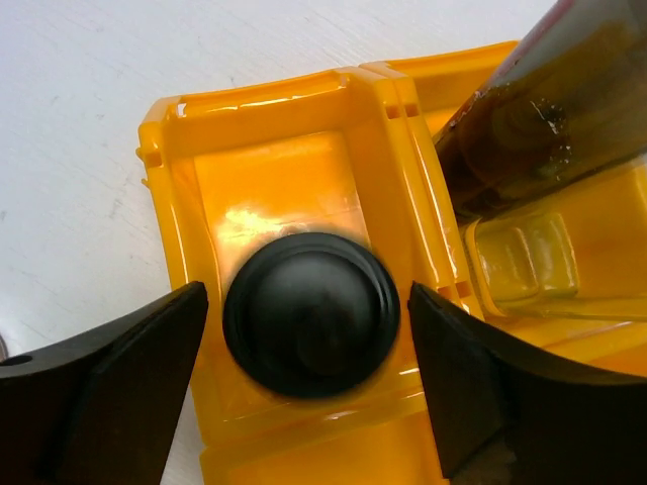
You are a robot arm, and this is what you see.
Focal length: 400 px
Find the depth of the spot at pixel (434, 240). Answer in a sentence.

The distance from the camera to the spot at pixel (434, 240) is 7.1 inches.

Check whether the spot at pixel (336, 144) lies at a greater depth than the spot at pixel (520, 439). Reply YES or NO.

YES

How much deeper does the spot at pixel (569, 50) sit in the image than the spot at pixel (82, 355)? Answer in a sentence.

Along the optical axis, the spot at pixel (569, 50) is offset behind the spot at pixel (82, 355) by 2.0 inches.

3 inches — is the spot at pixel (267, 383) closer than that to the camera? Reply YES or NO.

NO

Quick one: depth of the spot at pixel (418, 384)? Answer in a sentence.

The spot at pixel (418, 384) lies at roughly 6.7 inches from the camera.

need distance the spot at pixel (434, 240) to the spot at pixel (82, 355)
Answer in a sentence.

From the spot at pixel (434, 240) to the spot at pixel (82, 355) it is 5.6 inches.

